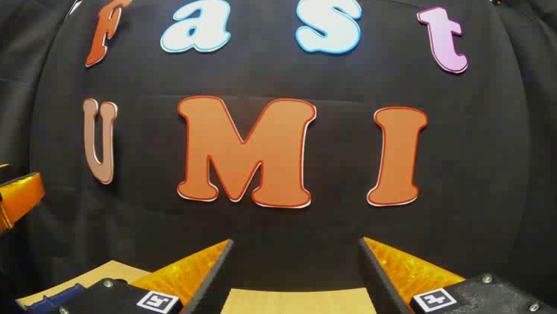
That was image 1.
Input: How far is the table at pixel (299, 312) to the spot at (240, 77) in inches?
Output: 30.2 inches
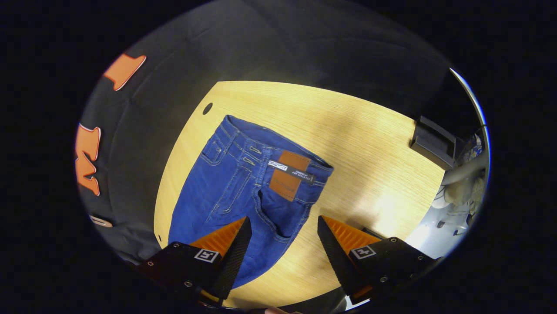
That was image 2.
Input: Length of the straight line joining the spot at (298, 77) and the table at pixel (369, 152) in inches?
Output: 23.6 inches
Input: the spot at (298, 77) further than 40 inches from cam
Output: Nope
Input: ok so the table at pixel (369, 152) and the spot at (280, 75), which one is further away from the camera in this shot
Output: The spot at (280, 75)
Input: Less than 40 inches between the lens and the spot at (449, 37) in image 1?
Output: Yep
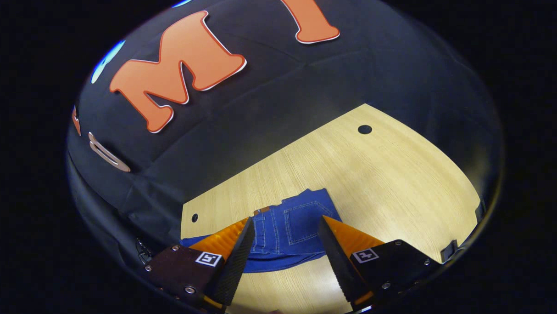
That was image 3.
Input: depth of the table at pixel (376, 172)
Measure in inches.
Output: 13.9 inches
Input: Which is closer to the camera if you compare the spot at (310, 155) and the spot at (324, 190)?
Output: The spot at (324, 190)
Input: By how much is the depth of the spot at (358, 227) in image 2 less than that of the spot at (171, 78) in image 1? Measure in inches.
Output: 16.7 inches
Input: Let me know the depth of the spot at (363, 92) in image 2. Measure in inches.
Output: 21.9 inches
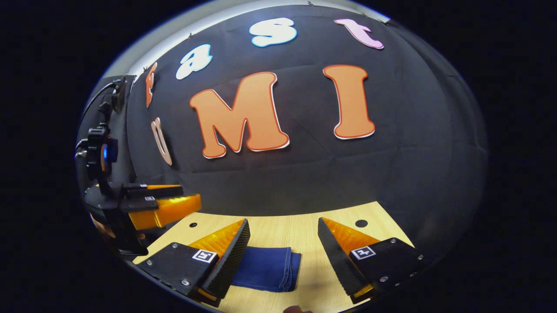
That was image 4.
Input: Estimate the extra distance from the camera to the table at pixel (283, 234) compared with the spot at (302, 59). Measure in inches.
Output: 5.4 inches
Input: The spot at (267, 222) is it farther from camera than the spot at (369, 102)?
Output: Yep
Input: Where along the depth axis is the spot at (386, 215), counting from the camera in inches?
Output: 17.0 inches
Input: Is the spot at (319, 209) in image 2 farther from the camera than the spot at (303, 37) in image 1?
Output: Nope
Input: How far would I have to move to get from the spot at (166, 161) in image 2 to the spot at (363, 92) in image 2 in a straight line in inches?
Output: 41.5 inches
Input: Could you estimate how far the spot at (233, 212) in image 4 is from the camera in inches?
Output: 25.0 inches
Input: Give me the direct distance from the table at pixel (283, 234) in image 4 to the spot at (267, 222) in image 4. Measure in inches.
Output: 5.0 inches
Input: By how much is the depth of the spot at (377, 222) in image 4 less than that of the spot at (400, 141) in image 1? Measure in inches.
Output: 6.9 inches
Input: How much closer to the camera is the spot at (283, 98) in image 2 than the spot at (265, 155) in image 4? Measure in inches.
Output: 8.7 inches
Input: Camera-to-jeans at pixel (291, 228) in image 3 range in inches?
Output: 12.7 inches
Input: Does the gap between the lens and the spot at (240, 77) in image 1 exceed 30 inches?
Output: Nope
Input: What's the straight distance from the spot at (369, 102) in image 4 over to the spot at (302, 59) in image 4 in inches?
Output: 11.5 inches
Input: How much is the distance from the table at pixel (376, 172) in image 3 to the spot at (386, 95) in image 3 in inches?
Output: 18.7 inches
